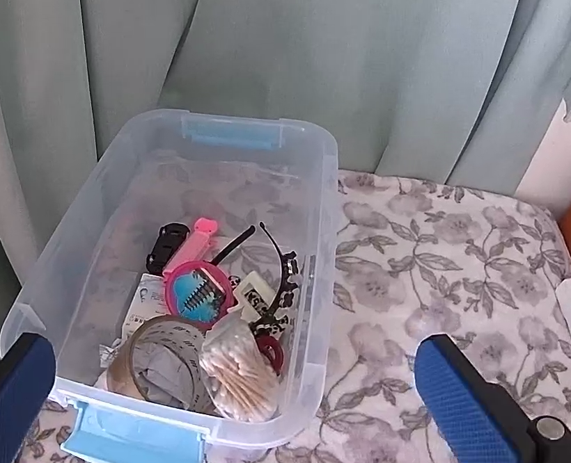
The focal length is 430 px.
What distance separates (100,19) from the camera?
29.9cm

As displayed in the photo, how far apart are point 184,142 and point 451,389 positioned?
402 millimetres

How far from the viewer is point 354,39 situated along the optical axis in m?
0.35

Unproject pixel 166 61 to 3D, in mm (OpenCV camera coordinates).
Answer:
(-107, -157, 360)

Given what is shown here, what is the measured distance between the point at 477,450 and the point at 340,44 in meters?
0.35

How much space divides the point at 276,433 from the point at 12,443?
0.646 feet

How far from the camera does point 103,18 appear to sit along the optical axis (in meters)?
0.30

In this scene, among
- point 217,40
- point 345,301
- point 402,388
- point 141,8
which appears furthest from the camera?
point 345,301

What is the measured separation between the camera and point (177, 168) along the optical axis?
461 mm

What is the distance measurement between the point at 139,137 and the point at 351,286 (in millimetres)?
303

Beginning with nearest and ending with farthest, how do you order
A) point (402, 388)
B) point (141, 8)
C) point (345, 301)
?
point (141, 8)
point (402, 388)
point (345, 301)

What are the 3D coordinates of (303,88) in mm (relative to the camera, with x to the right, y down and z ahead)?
(20, -136, 394)

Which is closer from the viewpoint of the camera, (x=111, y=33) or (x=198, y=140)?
(x=111, y=33)

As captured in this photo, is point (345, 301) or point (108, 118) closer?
point (108, 118)

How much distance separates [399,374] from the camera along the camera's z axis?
1.459 ft

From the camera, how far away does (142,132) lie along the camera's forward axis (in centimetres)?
40.2

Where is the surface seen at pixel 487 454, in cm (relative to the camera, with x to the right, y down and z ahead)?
(4.3, 4.6, 7.3)

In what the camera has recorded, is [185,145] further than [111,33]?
Yes

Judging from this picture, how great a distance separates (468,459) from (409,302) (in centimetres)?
44.9

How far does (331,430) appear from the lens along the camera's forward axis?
39.9 centimetres

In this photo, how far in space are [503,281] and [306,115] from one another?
0.36 meters

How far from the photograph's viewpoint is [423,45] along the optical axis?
0.36 meters

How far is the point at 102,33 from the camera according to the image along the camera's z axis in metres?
0.31
